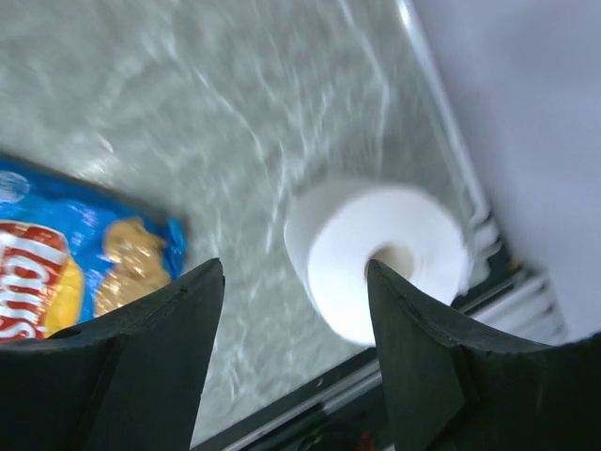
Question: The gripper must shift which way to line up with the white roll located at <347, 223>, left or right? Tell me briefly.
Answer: Right, judging by the image.

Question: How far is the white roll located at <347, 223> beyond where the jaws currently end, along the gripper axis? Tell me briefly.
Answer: Still 6.9 cm.

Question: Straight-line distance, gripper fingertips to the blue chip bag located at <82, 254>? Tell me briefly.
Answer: Roughly 19.4 cm.

